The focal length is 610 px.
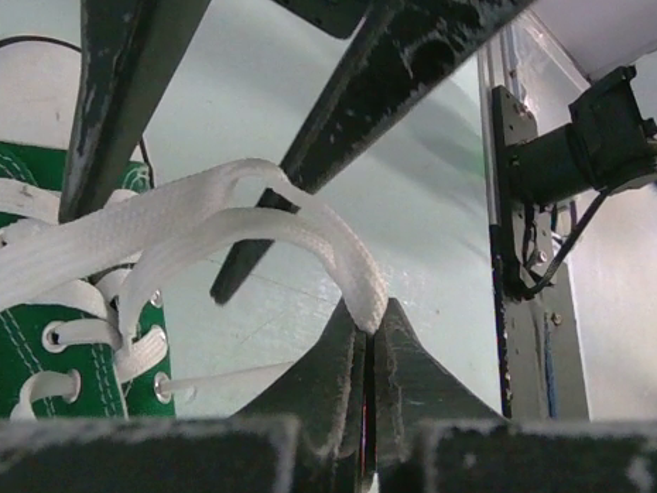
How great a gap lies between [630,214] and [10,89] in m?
0.766

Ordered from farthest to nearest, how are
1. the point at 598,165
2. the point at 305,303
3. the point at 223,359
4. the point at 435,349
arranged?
the point at 598,165 > the point at 435,349 > the point at 305,303 > the point at 223,359

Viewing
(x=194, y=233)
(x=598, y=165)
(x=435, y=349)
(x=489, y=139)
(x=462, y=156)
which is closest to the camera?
(x=194, y=233)

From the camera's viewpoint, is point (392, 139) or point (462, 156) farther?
point (462, 156)

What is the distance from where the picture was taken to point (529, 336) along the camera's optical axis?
1.588 ft

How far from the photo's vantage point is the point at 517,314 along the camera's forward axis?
0.483 m

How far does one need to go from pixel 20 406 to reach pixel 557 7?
768mm

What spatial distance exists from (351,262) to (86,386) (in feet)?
0.373

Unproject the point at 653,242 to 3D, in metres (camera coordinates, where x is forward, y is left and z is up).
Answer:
(0.810, -0.454, 0.006)

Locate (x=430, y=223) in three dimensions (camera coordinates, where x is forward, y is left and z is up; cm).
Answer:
(44.4, -7.6, 1.7)

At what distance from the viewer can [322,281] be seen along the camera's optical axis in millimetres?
348

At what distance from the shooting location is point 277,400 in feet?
0.275

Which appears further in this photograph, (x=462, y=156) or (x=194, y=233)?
(x=462, y=156)

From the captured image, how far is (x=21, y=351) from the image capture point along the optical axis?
7.68 inches

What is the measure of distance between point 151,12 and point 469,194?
0.414 meters

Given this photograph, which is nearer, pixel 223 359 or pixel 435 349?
pixel 223 359

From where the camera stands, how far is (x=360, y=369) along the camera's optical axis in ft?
0.332

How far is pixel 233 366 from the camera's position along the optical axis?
290 mm

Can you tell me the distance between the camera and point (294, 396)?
85 mm

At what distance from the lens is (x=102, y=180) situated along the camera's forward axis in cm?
13.5

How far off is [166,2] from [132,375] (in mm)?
119

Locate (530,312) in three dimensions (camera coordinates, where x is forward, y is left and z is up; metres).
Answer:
(0.498, -0.170, -0.056)

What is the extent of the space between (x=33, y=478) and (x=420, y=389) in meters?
0.061
